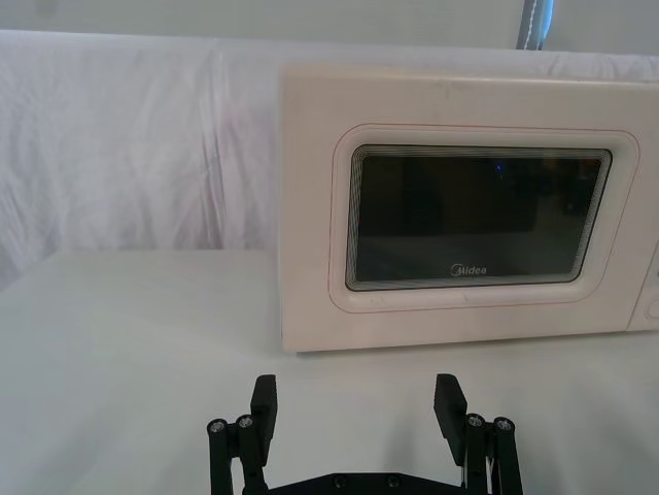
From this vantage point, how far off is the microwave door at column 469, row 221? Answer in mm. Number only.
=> 346
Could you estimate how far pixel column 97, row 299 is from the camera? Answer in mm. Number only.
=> 476
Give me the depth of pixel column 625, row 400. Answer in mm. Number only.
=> 339
